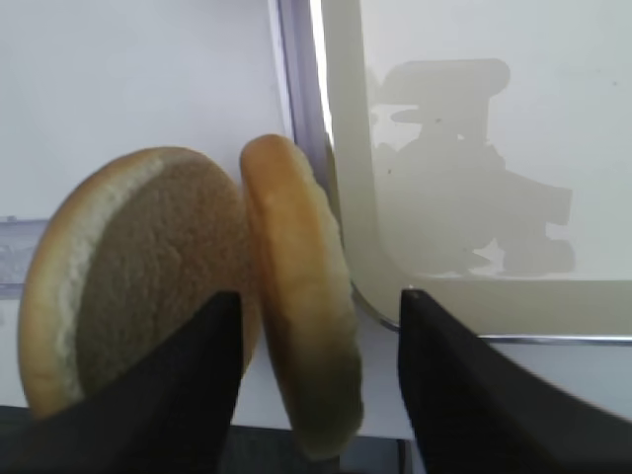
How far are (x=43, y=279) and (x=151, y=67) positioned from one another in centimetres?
10.5

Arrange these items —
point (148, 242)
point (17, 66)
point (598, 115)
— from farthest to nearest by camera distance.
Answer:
point (17, 66)
point (598, 115)
point (148, 242)

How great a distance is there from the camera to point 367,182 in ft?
0.571

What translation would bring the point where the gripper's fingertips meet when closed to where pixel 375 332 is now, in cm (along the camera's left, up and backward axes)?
(-2.2, -1.9, -7.1)

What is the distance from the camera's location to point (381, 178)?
0.570 ft

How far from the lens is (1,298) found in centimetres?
23.3

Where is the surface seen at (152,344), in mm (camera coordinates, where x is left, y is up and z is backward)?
(44, -35, -131)

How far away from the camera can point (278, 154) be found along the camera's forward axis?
125mm

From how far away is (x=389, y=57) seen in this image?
0.533ft

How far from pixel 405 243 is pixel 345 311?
79 millimetres

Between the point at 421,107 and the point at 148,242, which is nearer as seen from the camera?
the point at 148,242

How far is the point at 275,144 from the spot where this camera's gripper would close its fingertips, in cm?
4.9

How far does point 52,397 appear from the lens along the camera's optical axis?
10.7 cm

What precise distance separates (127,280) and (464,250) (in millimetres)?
112

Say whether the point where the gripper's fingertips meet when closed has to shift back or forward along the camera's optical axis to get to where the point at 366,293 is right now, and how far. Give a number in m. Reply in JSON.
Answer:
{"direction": "forward", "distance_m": 0.044}

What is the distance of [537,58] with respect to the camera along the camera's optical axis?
152mm

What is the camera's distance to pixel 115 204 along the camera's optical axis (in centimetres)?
11.9

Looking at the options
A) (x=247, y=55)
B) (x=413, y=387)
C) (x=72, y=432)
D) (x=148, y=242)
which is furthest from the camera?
(x=247, y=55)

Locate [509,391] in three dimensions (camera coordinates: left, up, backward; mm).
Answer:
(-28, -26, -72)

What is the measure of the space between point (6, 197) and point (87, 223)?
0.134 meters

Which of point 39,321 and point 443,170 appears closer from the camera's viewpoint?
point 39,321

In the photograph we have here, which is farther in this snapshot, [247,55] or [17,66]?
[17,66]

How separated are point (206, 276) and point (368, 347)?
7.6 centimetres

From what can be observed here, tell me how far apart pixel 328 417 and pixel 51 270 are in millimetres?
70

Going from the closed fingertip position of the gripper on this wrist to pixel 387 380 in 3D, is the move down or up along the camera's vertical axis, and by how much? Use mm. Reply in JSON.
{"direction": "down", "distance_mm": 39}

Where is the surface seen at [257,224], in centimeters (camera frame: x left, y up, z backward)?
(1.5, -0.3, -11.8)

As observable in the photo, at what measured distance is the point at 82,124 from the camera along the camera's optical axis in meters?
0.199
